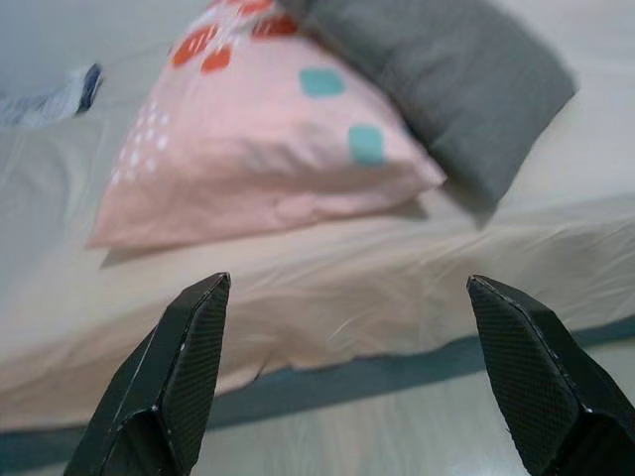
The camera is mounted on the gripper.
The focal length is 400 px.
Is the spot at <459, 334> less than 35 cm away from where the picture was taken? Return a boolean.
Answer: false
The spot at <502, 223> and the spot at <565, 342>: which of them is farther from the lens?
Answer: spot at <502, 223>
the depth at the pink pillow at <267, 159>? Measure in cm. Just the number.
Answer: 44.2
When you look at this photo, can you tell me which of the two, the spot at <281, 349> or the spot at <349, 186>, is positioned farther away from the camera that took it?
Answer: spot at <281, 349>
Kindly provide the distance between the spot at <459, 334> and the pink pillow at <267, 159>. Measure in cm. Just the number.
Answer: 36.2
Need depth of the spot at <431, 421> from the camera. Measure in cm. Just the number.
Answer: 73.1
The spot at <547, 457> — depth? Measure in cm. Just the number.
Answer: 7.5
